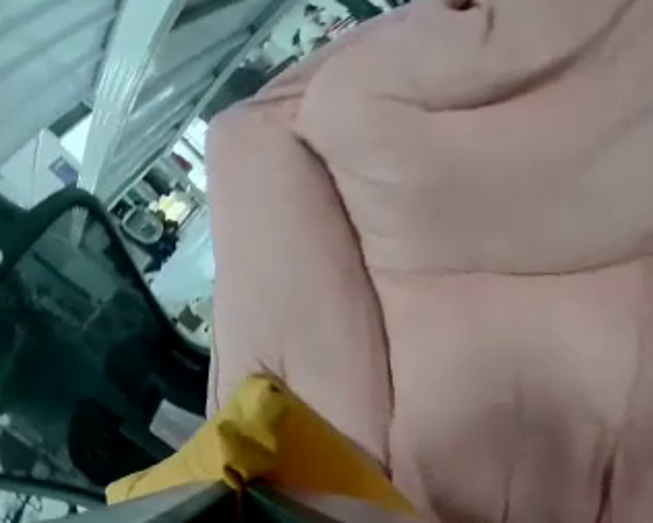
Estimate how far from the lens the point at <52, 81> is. Somewhere near 0.774 m.
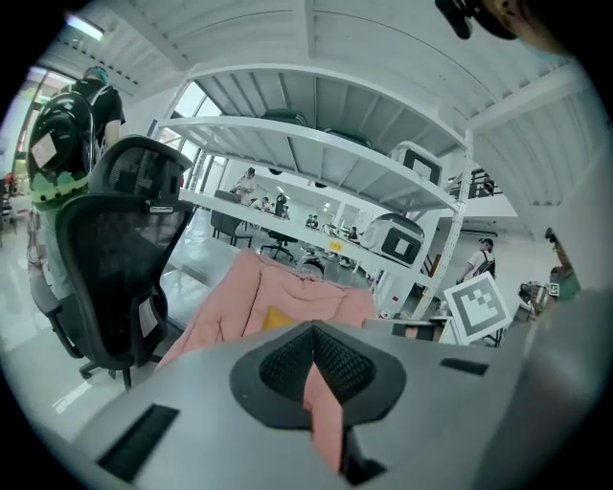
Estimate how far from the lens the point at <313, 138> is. Somewhere near 0.527 m.
